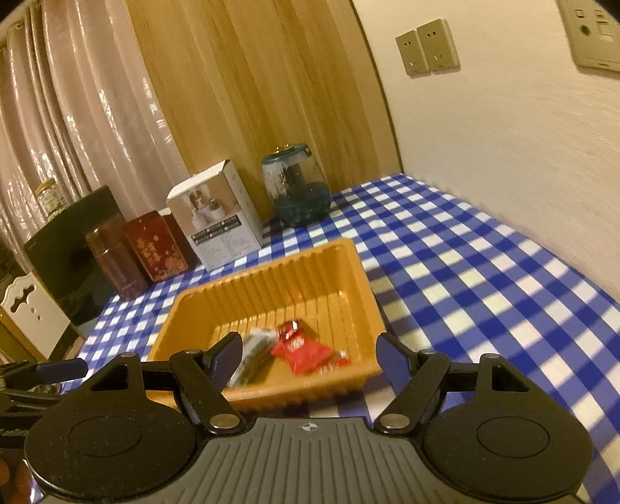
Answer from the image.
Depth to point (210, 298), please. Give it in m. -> approximately 0.406 m
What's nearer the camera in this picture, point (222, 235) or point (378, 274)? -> point (378, 274)
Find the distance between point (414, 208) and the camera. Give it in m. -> approximately 0.526 m
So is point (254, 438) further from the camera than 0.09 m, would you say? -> no
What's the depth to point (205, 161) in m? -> approximately 0.612 m
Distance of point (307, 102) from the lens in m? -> approximately 0.591 m
